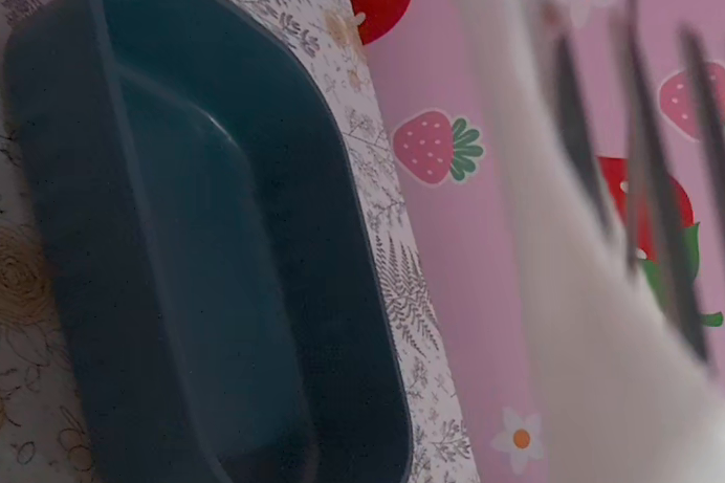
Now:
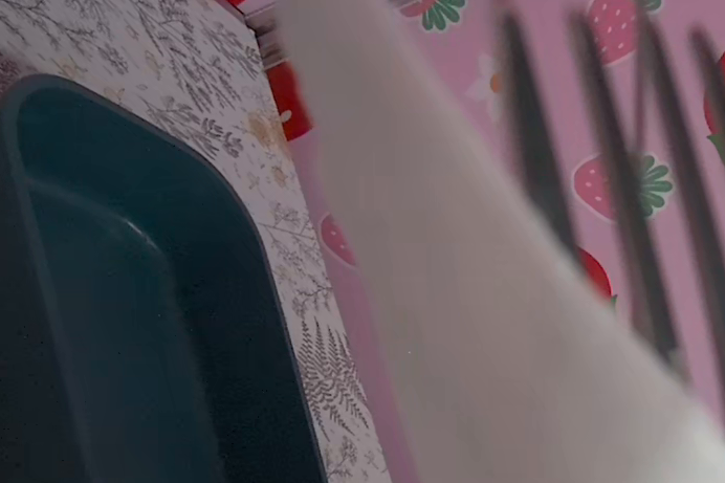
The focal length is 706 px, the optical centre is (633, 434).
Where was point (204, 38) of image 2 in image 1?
out of view
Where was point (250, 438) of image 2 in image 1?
[331, 351]
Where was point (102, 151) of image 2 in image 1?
[185, 35]
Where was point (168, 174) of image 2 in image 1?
[251, 65]
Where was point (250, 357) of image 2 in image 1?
[331, 267]
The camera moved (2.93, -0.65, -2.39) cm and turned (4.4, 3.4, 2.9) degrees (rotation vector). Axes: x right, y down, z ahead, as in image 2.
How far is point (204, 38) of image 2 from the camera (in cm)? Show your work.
In image 1: out of view, so can't triangulate
Depth by eye ≈ 57.2 cm
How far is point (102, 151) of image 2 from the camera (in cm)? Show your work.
In image 1: (185, 35)
Lens distortion: small, but non-square pixels can throw off triangulation
Depth by eye ≈ 37.3 cm
